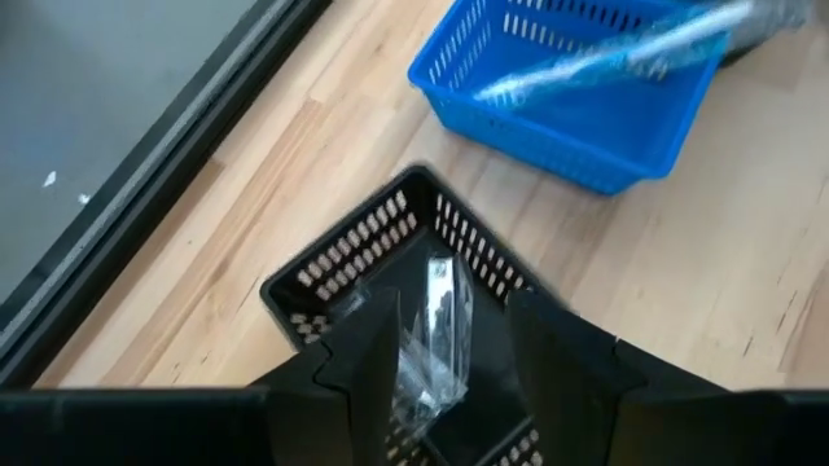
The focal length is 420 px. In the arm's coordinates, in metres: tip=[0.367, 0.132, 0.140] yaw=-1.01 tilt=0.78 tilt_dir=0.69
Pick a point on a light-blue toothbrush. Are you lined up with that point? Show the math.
Light-blue toothbrush: pixel (609, 58)
Going straight down, the gripper lands at: (468, 370)
Offset right in the image ~ 0.092 m
Offset up in the image ~ 0.167 m
Image right, in the arm's axes = (cos(yaw), sin(yaw)) = (cos(-1.01), sin(-1.01)) = (0.532, -0.847)
Image up, in the arm's axes = (-sin(yaw), cos(yaw)) = (0.847, 0.532)
Move = offset right * image right + offset up * image up = 0.092 * (0.532, -0.847) + 0.167 * (0.847, 0.532) = (0.190, 0.011) m
New position = tip + move = (0.367, 0.132) + (0.190, 0.011) = (0.557, 0.143) m
Distance to move = sqrt(0.190**2 + 0.011**2) = 0.190 m
Lined up (within 0.02 m)? 0.190 >= 0.02, so no
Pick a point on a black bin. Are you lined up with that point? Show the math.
Black bin: pixel (387, 246)
Going straight down, the gripper lands at: (468, 370)
Offset right in the image ~ -0.046 m
Offset up in the image ~ 0.072 m
Image right, in the arm's axes = (cos(yaw), sin(yaw)) = (cos(-1.01), sin(-1.01)) = (0.532, -0.847)
Image up, in the arm's axes = (-sin(yaw), cos(yaw)) = (0.847, 0.532)
Move = offset right * image right + offset up * image up = -0.046 * (0.532, -0.847) + 0.072 * (0.847, 0.532) = (0.037, 0.077) m
New position = tip + move = (0.367, 0.132) + (0.037, 0.077) = (0.404, 0.209) m
Distance to move = sqrt(0.037**2 + 0.077**2) = 0.085 m
Lined up (within 0.02 m)? 0.085 >= 0.02, so no
